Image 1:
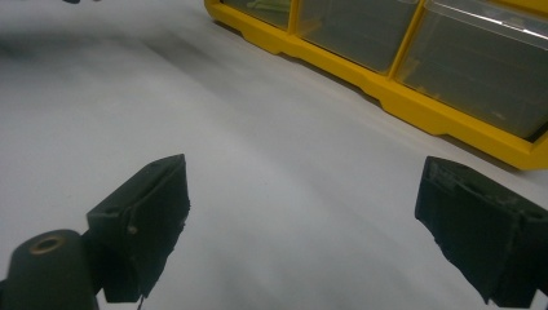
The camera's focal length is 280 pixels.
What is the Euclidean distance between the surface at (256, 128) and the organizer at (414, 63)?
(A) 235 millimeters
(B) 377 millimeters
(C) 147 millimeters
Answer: (C)
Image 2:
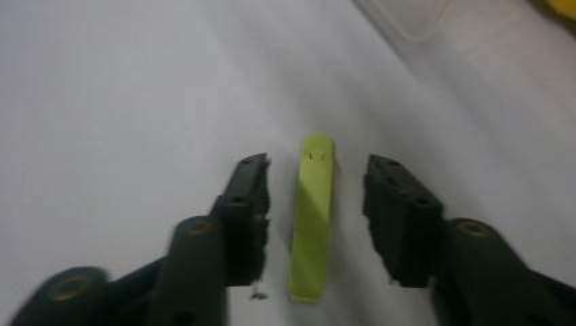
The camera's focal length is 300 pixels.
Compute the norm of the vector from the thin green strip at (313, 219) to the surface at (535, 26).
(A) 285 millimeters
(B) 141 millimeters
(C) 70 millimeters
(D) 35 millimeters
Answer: (B)
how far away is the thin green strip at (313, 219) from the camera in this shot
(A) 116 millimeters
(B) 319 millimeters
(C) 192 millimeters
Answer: (A)
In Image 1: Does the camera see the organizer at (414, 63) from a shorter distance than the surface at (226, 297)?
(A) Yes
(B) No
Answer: (B)
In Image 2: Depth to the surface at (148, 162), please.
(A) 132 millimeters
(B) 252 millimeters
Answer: (A)
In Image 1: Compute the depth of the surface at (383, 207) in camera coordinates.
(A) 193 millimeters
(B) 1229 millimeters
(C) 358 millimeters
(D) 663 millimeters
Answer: (A)
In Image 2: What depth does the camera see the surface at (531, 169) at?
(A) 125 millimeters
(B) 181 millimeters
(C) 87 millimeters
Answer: (A)
